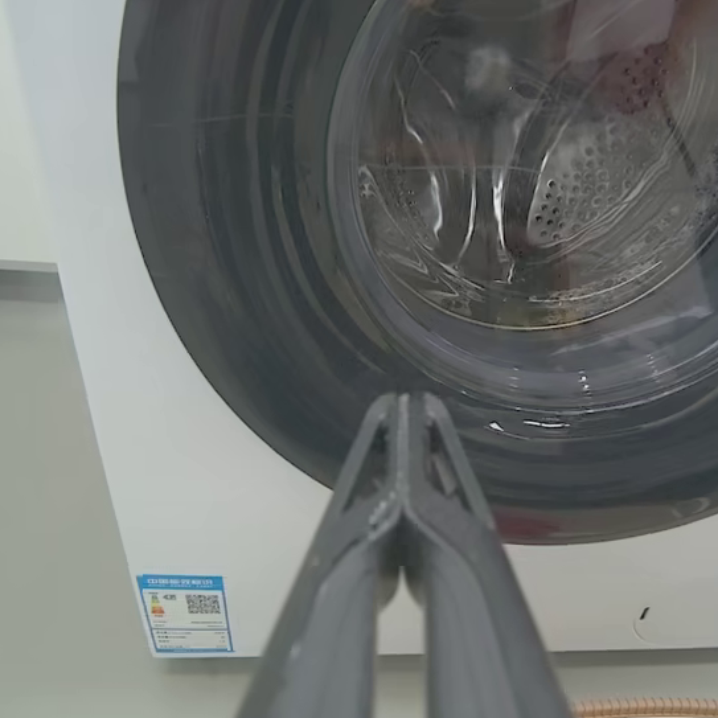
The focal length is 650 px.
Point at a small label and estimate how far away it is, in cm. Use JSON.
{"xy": [181, 600], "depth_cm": 50.5}
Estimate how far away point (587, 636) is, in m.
0.572
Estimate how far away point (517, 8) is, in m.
0.331
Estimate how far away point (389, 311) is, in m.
0.396
